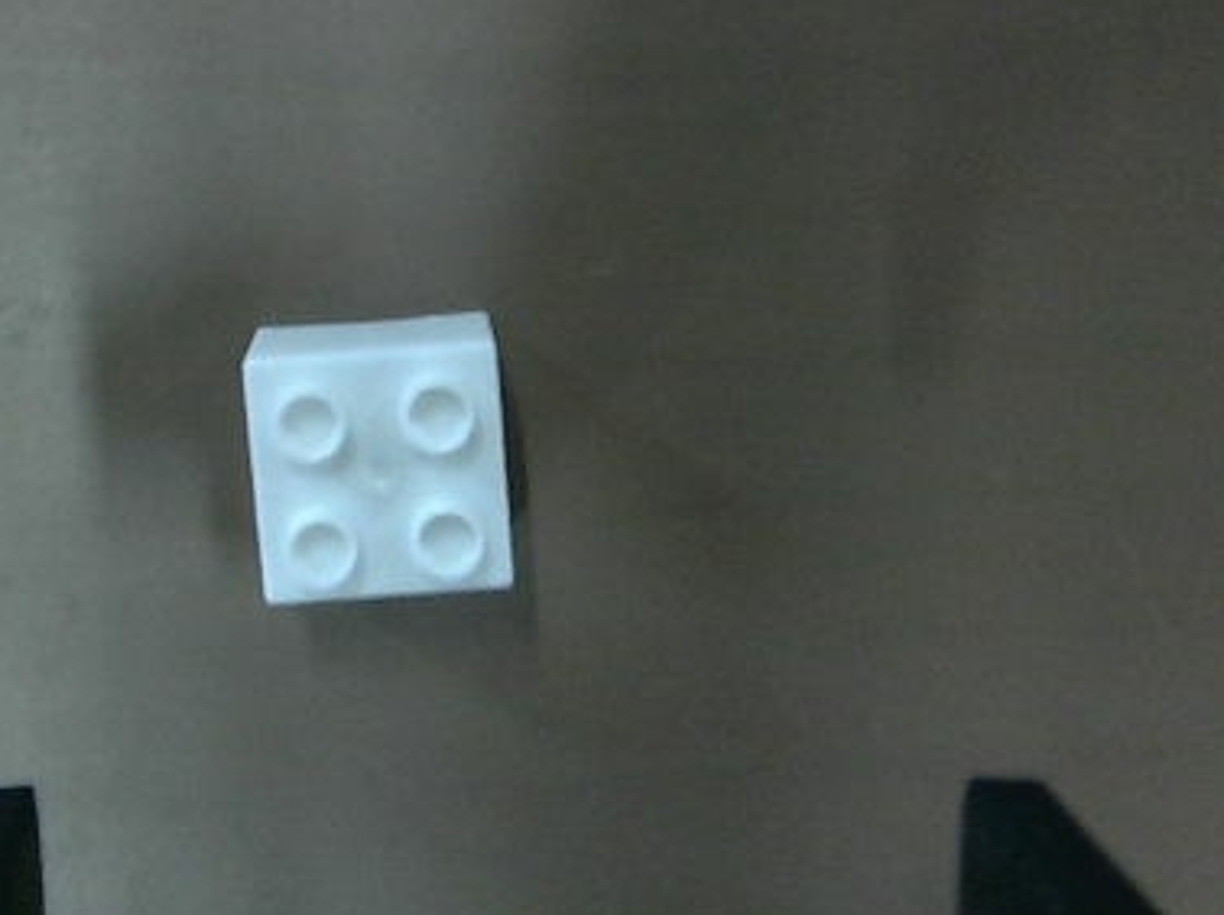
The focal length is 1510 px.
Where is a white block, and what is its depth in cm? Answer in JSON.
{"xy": [371, 416], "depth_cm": 19.4}
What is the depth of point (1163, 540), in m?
0.21
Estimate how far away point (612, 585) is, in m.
0.21
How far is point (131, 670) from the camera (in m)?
0.22
